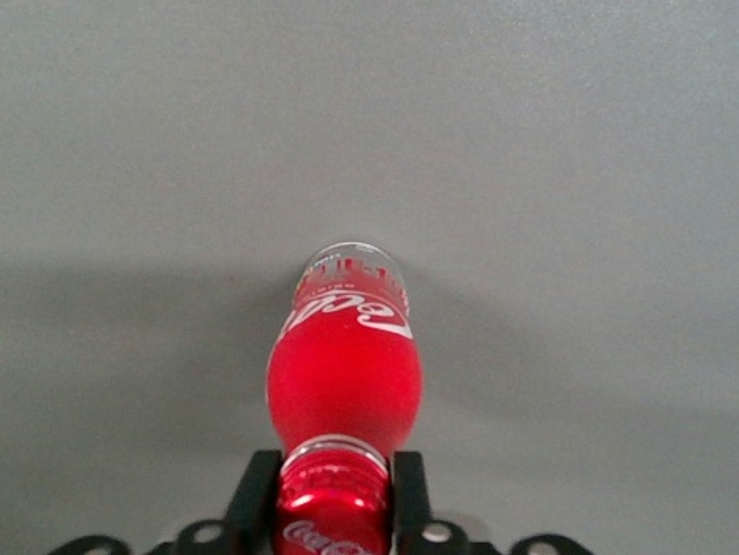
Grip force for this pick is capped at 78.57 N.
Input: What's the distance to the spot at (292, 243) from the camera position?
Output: 296 mm.
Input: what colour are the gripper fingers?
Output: The gripper fingers are black.
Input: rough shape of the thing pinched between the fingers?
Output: roughly cylindrical
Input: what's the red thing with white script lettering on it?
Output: It's a Coca-Cola drink container.
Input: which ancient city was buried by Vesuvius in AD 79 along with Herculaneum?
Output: Pompeii
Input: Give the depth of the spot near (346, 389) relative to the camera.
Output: 159 mm.
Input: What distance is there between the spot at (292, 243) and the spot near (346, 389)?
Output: 148 mm.
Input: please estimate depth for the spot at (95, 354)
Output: 311 mm.
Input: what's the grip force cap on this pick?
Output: 78.57 N
